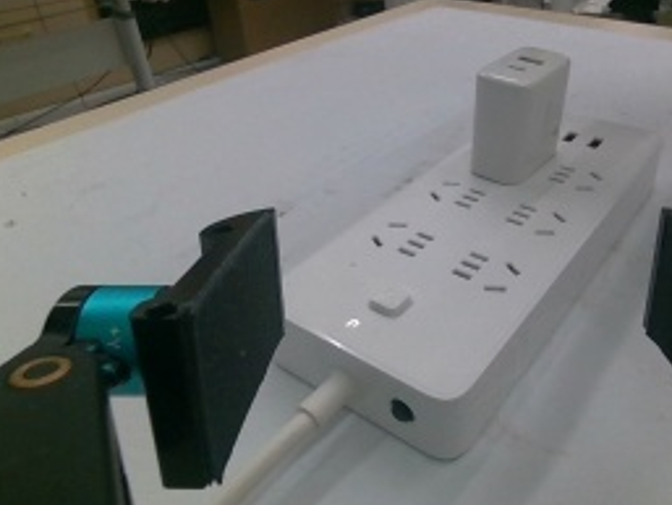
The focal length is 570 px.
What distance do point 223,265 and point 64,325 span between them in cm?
2.4

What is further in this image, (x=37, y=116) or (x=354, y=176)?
(x=37, y=116)

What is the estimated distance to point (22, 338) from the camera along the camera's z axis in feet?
0.84

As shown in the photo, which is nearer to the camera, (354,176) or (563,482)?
(563,482)

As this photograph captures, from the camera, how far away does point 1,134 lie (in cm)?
219.2

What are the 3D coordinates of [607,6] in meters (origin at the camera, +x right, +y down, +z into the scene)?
(1.039, -0.945, 2.028)

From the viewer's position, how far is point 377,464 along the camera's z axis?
0.602 feet

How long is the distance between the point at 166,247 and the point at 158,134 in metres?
0.15

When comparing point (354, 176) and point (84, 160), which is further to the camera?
point (84, 160)

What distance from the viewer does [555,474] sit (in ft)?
0.56

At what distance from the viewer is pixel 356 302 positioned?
20.2cm

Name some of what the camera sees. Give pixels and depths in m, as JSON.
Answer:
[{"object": "strip", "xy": [477, 281], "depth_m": 0.203}, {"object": "charger", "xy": [521, 111], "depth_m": 0.231}]

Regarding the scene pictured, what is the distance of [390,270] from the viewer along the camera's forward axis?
0.701ft

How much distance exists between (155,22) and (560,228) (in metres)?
2.62

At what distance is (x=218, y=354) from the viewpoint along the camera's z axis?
83 millimetres

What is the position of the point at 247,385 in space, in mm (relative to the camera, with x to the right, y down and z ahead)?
(-14, 21, 93)

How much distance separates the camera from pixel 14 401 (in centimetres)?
6.7

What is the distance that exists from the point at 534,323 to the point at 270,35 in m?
2.65
